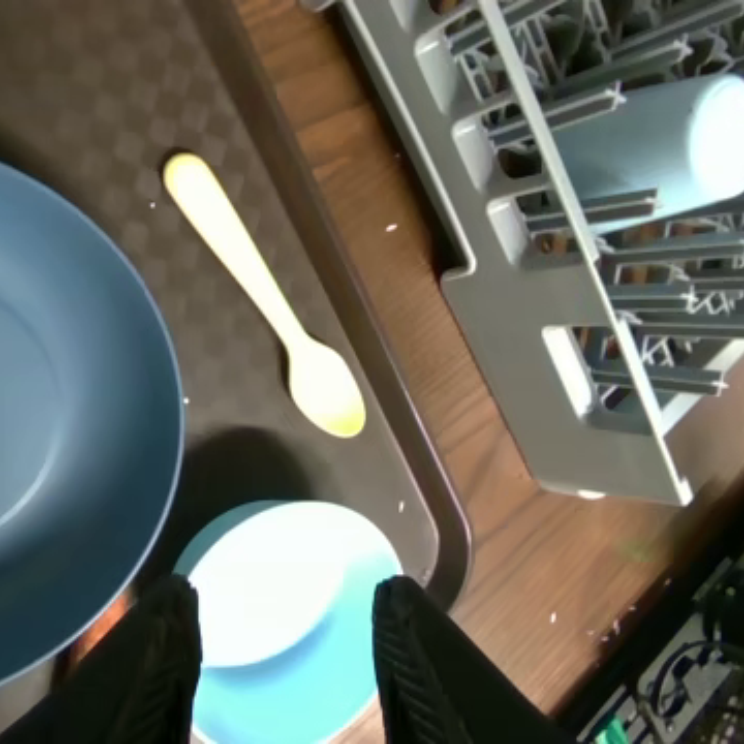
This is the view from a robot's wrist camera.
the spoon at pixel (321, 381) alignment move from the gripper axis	2.0 cm right, 8.3 cm down
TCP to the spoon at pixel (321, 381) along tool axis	23.7 cm
